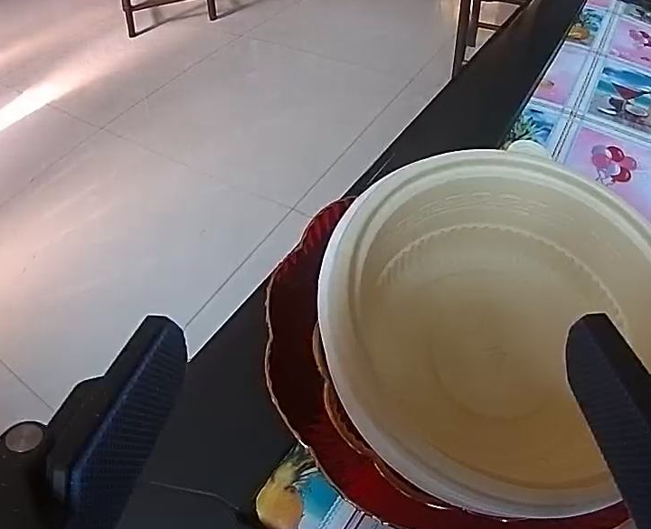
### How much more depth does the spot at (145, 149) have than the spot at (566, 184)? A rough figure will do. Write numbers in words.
One hundred forty-seven centimetres.

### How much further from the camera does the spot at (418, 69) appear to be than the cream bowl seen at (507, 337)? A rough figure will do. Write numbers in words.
One hundred eighty-one centimetres.

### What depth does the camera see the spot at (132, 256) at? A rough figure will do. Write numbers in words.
One hundred thirty-nine centimetres.

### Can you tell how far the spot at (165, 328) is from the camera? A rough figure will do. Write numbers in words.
Eleven centimetres.

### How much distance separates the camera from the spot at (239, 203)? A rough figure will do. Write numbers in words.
One hundred fifty-two centimetres.

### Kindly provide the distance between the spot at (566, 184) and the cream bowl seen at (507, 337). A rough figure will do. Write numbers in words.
Seven centimetres.

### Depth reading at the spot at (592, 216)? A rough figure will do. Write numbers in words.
Twenty-two centimetres.

